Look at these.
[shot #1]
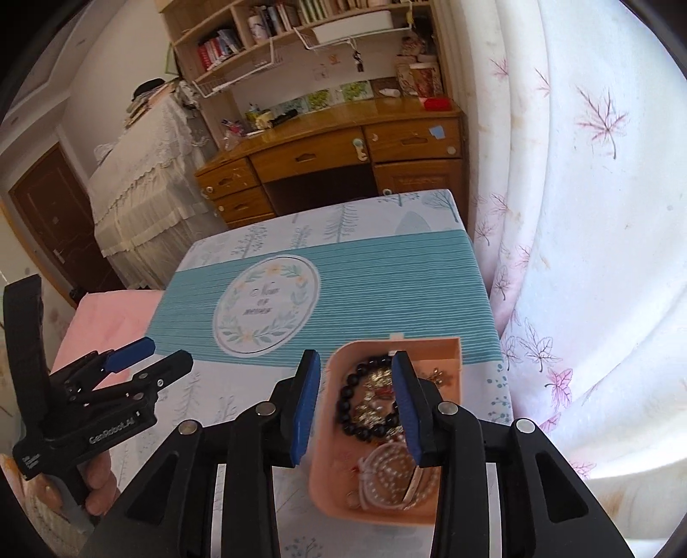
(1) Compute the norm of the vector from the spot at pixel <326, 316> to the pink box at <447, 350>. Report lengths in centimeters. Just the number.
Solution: 17.5
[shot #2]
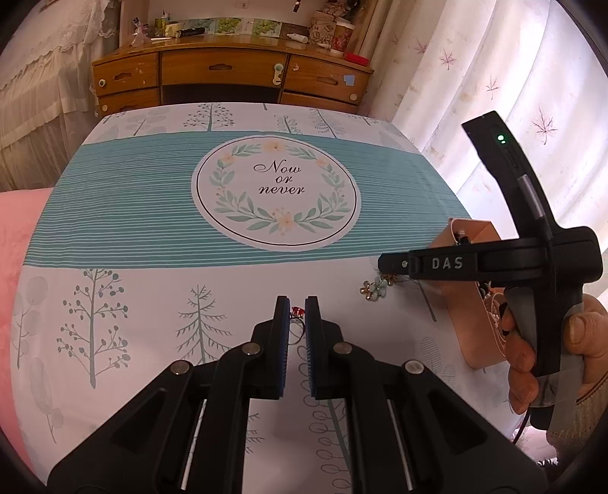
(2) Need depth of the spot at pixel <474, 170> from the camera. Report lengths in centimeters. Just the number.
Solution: 39.7
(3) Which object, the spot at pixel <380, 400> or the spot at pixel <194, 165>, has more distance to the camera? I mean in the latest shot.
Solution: spot at pixel <194, 165>
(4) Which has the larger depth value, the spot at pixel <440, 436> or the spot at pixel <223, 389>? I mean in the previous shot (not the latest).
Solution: spot at pixel <223, 389>
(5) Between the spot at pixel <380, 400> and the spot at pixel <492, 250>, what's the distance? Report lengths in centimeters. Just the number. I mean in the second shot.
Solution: 9.0
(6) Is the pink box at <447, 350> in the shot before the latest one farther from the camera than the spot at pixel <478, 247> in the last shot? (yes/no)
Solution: yes
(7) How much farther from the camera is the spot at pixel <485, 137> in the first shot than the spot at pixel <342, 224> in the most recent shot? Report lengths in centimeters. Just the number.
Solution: 23.1
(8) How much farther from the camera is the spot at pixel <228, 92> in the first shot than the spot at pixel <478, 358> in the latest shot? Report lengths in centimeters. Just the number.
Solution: 90.9
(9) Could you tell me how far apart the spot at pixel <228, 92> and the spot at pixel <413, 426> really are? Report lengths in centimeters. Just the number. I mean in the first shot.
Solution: 176.1
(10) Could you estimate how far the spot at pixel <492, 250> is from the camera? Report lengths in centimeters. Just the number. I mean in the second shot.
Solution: 8.6
